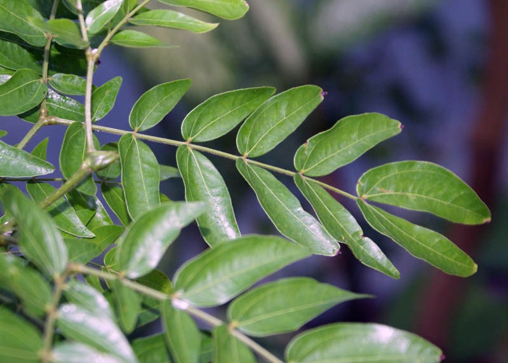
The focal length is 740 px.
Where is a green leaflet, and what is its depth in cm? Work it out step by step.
Location: (284, 305)
Edge pixels: (228, 318), (367, 295)
Size in pixels = √((367 - 228)² + (318 - 295)²) = 141 px
Physical size ≈ 4.8 cm
Distance = focal length · physical size / size in pixels = 740 · 4.8 / 141 = 25.2 cm
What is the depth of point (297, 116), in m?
0.333
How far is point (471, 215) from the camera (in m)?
0.309
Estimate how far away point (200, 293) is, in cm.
25.4
